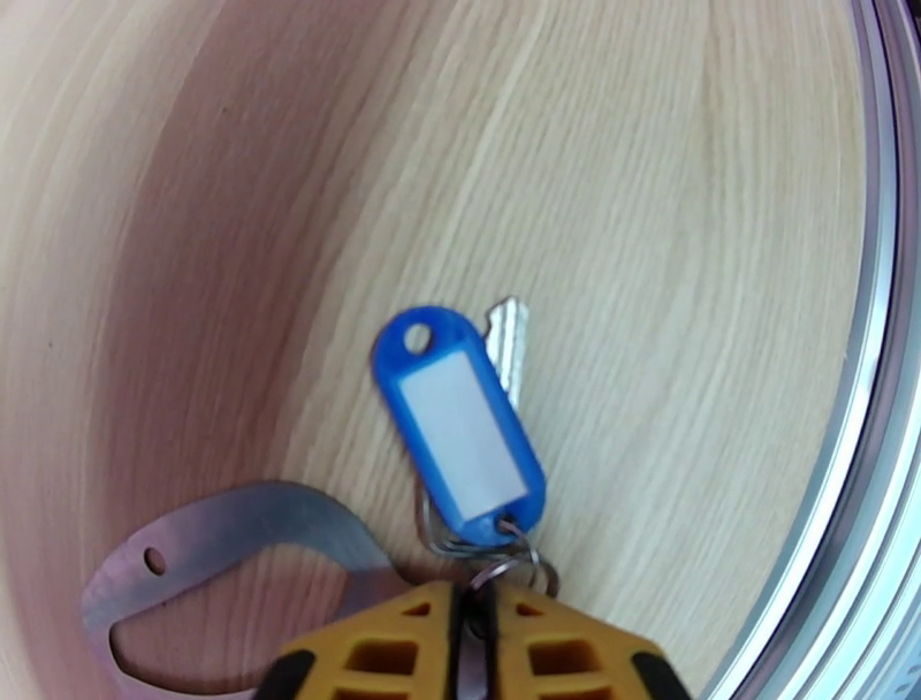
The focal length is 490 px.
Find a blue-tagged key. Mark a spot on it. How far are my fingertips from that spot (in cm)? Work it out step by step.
Where the fingertips would meet: at (483, 597), depth ≈ 9.0 cm
Blue-tagged key: at (462, 431), depth ≈ 9.0 cm
Ahead = object depth - fingertip depth = 9.0 - 9.0 = 0.0 cm
Right of the fingertips ≈ -0.4 cm
Down from the fingertips ≈ -3.5 cm
Straight-line distance = √(ahead² + right² + down²) = √(0.0² + (-0.4)² + (-3.5)²) = 3.5 cm
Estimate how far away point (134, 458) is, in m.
0.10
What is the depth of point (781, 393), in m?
0.09
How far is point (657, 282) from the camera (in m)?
0.09
